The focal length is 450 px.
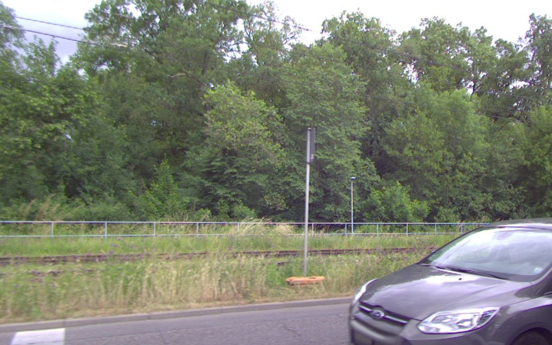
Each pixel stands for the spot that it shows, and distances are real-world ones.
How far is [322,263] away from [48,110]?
844 inches

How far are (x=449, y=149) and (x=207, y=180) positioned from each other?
2264 cm

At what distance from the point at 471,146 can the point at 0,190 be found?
114 feet

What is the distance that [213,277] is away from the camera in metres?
7.54

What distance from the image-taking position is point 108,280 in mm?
7235

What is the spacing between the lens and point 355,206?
3028 centimetres

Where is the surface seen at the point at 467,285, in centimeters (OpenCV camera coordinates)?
(159, 90, 351)

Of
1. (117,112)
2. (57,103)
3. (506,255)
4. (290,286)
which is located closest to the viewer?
(506,255)

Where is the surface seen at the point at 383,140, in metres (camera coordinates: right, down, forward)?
(9.02, -2.58, 37.15)

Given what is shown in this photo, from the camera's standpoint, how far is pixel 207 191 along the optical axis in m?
30.5

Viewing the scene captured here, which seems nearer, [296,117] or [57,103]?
[57,103]

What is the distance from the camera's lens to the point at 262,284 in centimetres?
768

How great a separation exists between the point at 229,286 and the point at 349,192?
2181cm

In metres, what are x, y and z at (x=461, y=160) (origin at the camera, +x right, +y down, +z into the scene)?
(16.99, -1.10, 39.78)

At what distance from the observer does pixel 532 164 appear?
111ft

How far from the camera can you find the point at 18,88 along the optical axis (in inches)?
1104

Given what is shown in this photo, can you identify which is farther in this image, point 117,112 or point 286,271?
point 117,112

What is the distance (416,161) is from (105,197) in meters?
23.3

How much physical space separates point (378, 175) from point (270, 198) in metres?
7.74

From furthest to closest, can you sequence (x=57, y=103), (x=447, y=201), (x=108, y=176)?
(x=447, y=201) → (x=108, y=176) → (x=57, y=103)

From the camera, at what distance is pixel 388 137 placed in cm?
3650

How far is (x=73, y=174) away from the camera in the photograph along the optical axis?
27.4 metres
